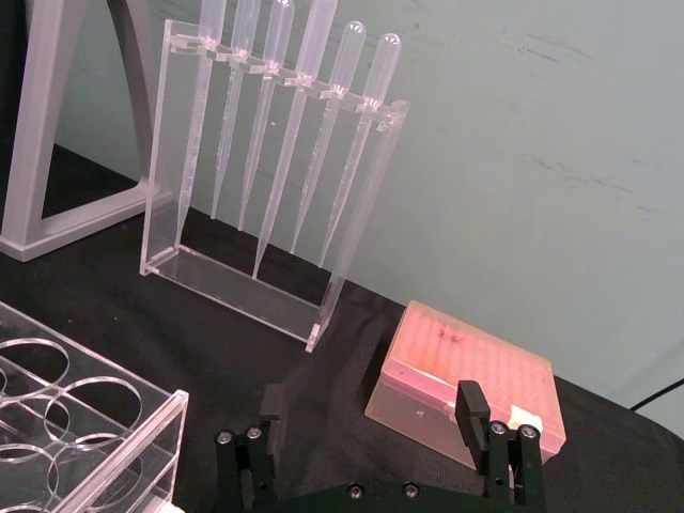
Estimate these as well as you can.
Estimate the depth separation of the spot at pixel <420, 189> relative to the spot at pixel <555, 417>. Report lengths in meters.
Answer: 0.422 meters more distance.
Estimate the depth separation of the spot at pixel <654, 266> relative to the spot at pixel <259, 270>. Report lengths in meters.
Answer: 0.219 meters more distance.
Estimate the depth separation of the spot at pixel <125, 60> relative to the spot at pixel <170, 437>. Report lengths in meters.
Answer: 0.176 meters more distance.
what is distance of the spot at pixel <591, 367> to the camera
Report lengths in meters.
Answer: The spot at pixel <591, 367> sits about 0.705 meters away.
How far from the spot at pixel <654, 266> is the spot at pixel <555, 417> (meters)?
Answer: Best guess: 0.480 meters.
